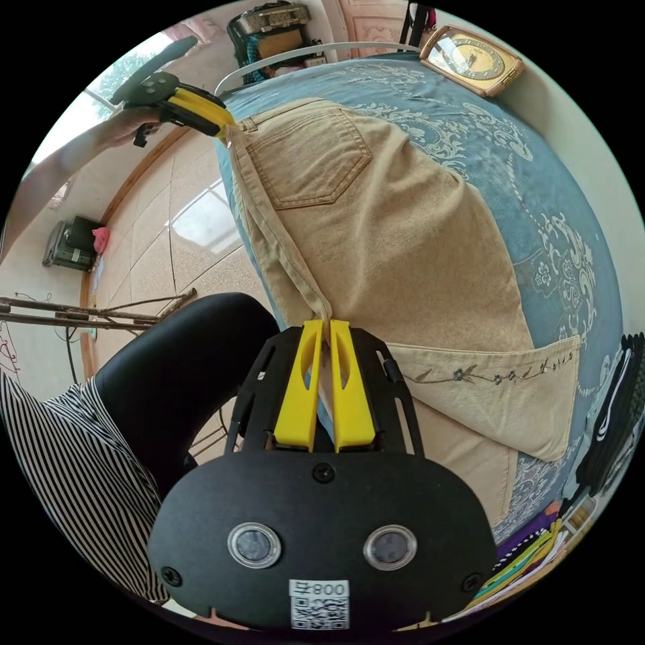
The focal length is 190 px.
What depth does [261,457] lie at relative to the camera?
0.154ft

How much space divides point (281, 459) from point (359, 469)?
23mm

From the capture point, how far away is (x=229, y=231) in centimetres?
108.3

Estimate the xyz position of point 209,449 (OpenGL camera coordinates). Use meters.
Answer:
(-0.797, -0.825, -0.981)

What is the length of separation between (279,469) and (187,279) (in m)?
1.496

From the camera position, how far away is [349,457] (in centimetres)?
4.9

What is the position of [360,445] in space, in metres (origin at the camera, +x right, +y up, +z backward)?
(0.012, -0.042, -0.060)

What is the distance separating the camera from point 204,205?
1135mm

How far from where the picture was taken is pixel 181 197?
118.8 cm

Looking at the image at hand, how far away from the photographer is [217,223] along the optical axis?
1.102 meters

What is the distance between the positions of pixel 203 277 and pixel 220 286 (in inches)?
7.32

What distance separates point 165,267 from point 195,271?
0.402 meters

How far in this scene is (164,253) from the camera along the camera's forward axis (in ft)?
3.813

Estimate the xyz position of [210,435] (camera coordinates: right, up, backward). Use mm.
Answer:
(-790, -732, -1025)

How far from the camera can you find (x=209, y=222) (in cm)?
111.5

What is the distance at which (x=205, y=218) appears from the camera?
1.122m
